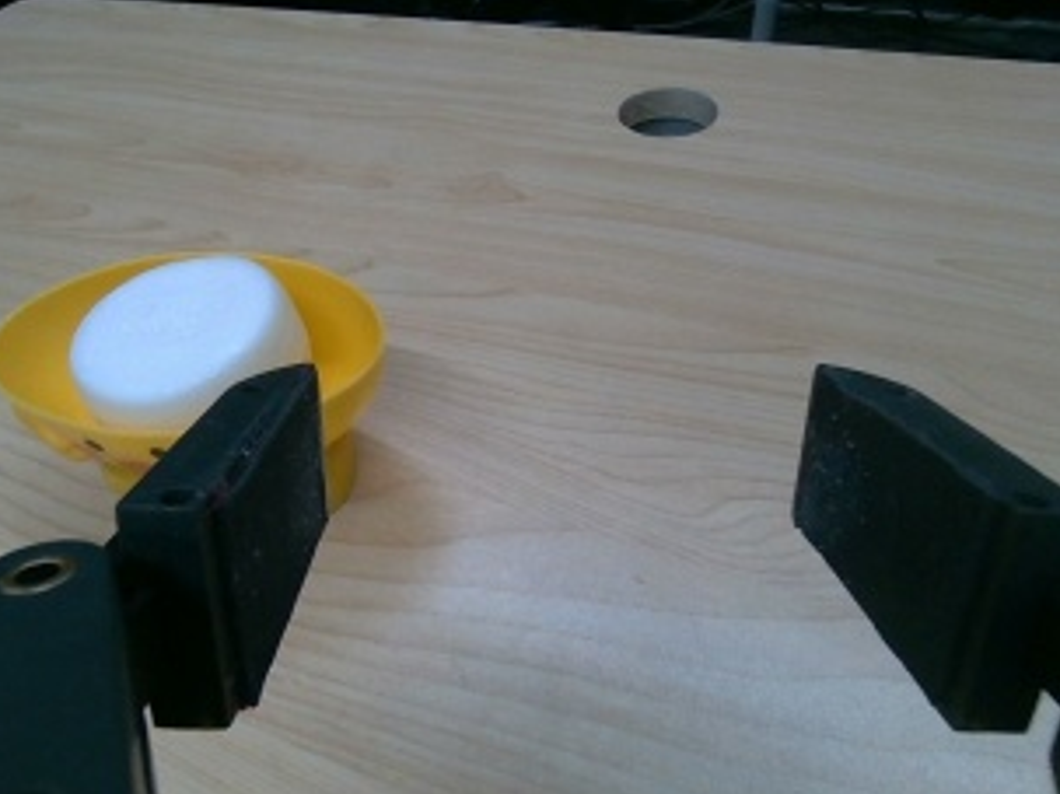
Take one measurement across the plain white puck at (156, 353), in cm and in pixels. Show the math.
Real span ≈ 6.1 cm
Edge pixels: (81, 394), (278, 287)
Apparent span = √((278 − 81)² + (394 − 287)²) = 224 px
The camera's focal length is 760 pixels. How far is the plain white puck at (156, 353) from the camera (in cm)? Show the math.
Depth = focal length × real span / apparent span = 760 × 6.1 / 224 = 20.7 cm
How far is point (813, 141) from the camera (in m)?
0.355
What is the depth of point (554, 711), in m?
0.195
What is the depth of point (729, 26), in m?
1.773
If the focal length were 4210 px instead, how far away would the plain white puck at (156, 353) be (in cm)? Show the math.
Depth = focal length × real span / apparent span = 4210 × 6.1 / 224 = 114.6 cm
